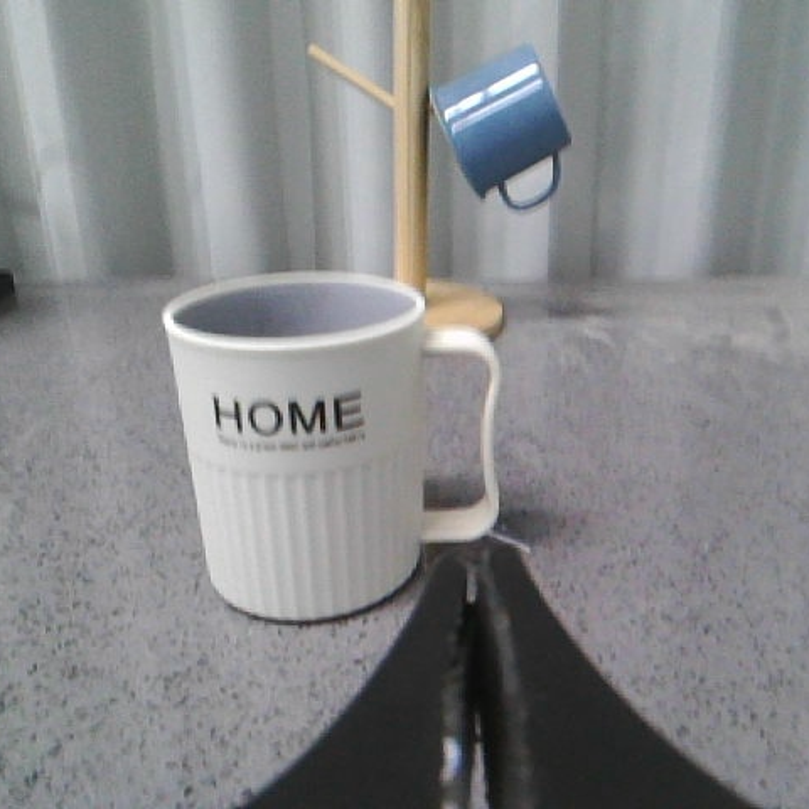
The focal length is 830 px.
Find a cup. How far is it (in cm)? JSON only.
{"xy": [498, 113], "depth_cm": 48.0}
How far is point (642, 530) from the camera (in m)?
0.327
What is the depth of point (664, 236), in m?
0.704
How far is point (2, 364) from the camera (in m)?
0.506
